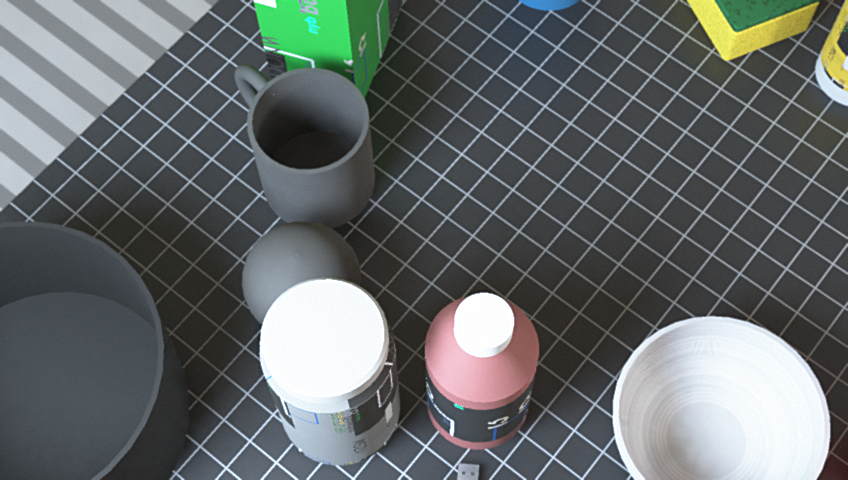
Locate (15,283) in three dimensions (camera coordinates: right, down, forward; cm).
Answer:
(-24.8, 2.6, 80.6)

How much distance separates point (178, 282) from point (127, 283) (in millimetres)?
67

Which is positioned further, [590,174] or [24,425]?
[590,174]

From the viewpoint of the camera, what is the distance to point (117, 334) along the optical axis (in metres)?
0.814

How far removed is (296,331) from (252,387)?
0.136 metres

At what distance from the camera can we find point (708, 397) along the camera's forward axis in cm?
79.3

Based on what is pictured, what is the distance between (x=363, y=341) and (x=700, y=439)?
0.230 m

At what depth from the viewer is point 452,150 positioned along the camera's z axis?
34.23 inches

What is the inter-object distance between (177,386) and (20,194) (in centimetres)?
19.5

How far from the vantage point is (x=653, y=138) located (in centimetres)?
87.1

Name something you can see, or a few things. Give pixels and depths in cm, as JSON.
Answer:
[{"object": "bowl", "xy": [719, 406], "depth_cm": 79.1}, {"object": "mug", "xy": [309, 138], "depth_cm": 87.0}]

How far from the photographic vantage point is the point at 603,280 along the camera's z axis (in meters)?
0.830

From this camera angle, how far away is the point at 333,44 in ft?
2.662

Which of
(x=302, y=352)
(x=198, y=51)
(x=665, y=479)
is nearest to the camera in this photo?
(x=302, y=352)

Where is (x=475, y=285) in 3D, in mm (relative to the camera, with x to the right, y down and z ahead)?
(32, 28, 830)

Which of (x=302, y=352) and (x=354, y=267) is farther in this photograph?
(x=354, y=267)

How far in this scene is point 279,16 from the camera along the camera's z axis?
0.802m

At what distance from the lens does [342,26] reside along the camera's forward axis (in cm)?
78.9
